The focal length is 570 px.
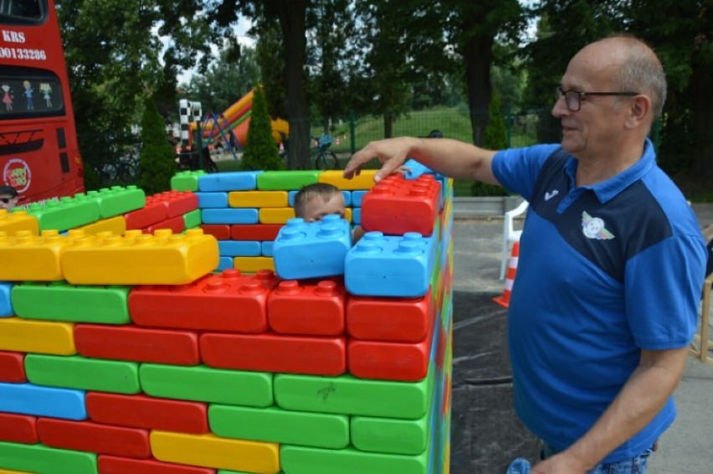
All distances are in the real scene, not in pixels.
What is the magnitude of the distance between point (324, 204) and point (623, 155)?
153 centimetres

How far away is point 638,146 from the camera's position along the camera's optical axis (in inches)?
58.0

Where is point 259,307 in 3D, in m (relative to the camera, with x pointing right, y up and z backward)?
(-0.25, -0.19, -1.50)

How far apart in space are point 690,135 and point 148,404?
50.5 feet

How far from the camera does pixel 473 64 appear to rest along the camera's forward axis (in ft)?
52.7

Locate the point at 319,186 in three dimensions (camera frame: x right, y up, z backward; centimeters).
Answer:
(-19, 26, -291)

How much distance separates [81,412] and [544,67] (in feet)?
50.2

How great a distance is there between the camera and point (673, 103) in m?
13.8

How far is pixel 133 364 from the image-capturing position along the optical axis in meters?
1.67

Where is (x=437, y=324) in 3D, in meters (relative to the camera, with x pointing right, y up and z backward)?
(0.29, -0.32, -2.07)

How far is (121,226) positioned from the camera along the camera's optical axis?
3.64 m

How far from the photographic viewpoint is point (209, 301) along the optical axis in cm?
153

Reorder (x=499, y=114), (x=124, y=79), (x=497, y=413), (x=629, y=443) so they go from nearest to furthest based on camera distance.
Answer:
(x=629, y=443) → (x=497, y=413) → (x=499, y=114) → (x=124, y=79)

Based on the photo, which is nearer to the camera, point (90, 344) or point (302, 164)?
point (90, 344)

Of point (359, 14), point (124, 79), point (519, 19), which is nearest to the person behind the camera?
point (519, 19)

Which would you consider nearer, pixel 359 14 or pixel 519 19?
pixel 519 19

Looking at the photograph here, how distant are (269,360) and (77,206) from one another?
2081 millimetres

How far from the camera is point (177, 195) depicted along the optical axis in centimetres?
462

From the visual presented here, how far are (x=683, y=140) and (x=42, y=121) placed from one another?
13831mm

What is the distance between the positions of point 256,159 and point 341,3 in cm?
759

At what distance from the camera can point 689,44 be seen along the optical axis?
40.4ft

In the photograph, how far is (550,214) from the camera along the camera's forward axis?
1614 mm

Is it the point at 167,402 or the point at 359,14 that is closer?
the point at 167,402
